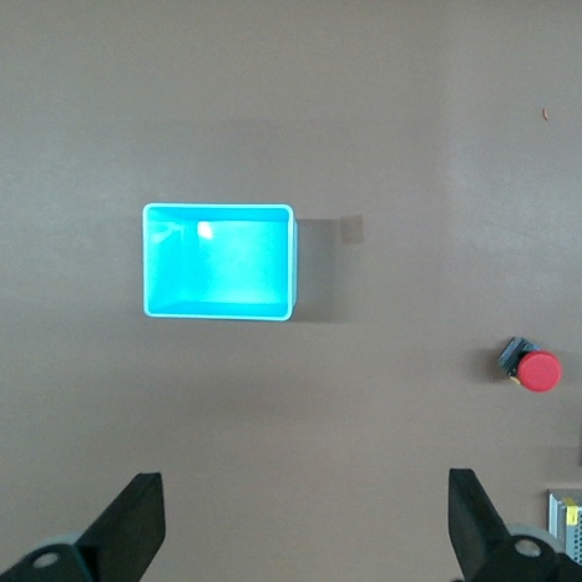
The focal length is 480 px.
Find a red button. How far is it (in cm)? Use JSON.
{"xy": [539, 368], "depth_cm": 44.7}
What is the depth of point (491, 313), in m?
0.51
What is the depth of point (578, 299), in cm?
50.2
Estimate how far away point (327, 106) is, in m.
0.50
